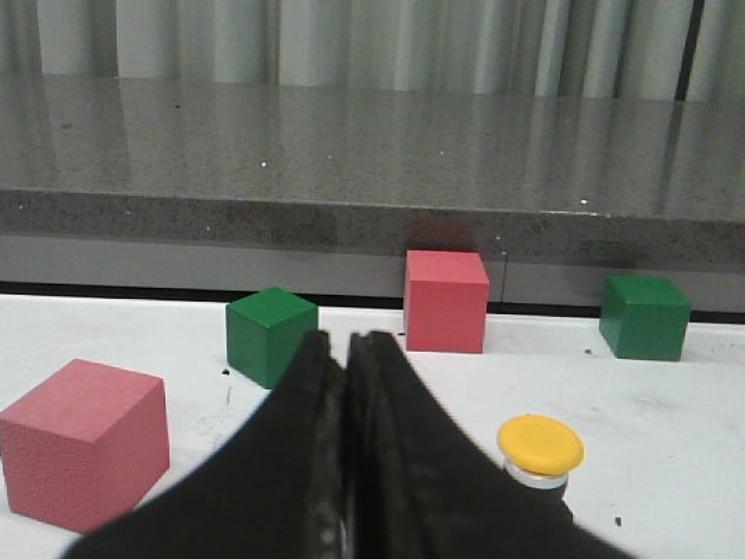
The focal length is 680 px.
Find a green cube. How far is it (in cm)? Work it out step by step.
Location: (647, 312)
Opposite edges: (642, 357), (647, 277)
Span in the image = sqrt((647 - 642)^2 + (357 - 277)^2) = 80 px
Actual span: about 6.4 cm
Depth = focal length * actual span / span in the image = 680 * 6.4 / 80 = 54.4 cm
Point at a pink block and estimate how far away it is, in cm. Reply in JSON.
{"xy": [84, 440], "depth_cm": 32.6}
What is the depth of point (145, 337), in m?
0.537
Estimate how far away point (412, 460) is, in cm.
7.6
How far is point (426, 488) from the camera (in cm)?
7.0
